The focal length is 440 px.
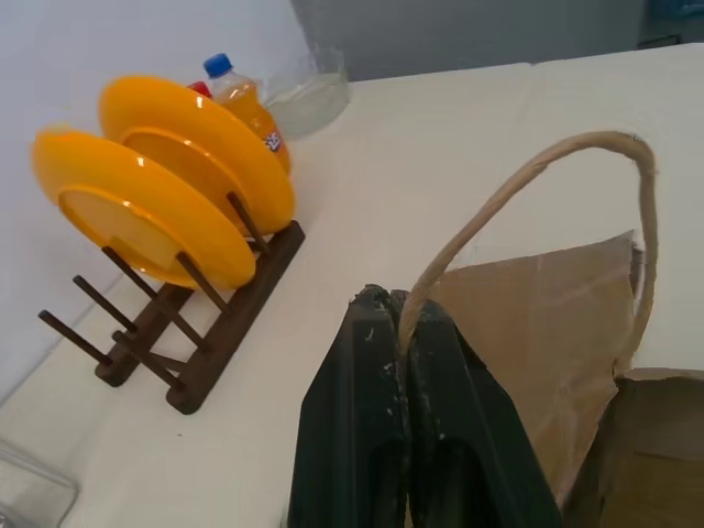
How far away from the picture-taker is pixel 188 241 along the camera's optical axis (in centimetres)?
31.6

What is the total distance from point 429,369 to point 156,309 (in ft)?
1.343

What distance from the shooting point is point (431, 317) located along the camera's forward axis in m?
0.075

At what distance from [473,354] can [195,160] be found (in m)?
0.328

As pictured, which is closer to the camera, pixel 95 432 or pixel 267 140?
pixel 95 432

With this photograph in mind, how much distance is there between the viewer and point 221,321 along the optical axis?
0.378 meters

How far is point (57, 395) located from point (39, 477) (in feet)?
0.275

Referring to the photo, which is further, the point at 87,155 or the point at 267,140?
the point at 267,140

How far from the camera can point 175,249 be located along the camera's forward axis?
1.094 ft

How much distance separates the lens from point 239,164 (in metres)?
0.345

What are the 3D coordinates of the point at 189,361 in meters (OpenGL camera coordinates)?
(-0.133, -0.078, -0.359)

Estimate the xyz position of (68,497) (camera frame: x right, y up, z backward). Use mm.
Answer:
(-213, -175, -326)

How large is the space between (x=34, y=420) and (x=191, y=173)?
0.275 m

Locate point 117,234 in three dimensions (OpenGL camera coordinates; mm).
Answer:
(-198, 27, -366)

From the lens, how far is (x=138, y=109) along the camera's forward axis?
1.081 feet

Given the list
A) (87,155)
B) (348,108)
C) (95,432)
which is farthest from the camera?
(348,108)

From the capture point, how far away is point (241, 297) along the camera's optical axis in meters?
0.389

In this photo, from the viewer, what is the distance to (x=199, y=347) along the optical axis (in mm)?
358

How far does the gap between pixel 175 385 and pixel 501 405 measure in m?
0.325

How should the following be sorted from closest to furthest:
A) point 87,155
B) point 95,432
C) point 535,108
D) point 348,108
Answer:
1. point 87,155
2. point 95,432
3. point 535,108
4. point 348,108

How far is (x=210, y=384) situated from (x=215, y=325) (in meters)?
0.052

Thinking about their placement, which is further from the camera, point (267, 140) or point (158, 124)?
point (267, 140)

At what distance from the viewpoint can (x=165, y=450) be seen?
1.083 ft
